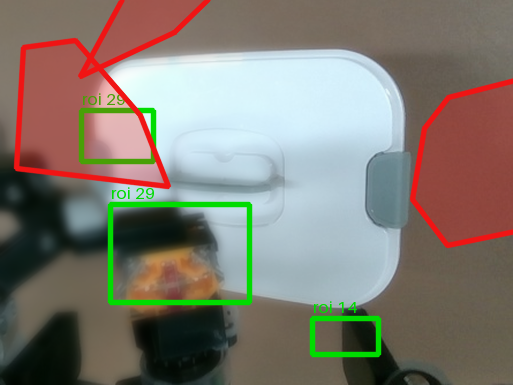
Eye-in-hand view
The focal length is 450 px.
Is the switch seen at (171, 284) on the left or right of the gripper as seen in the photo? left
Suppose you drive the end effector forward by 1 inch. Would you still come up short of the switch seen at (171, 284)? yep
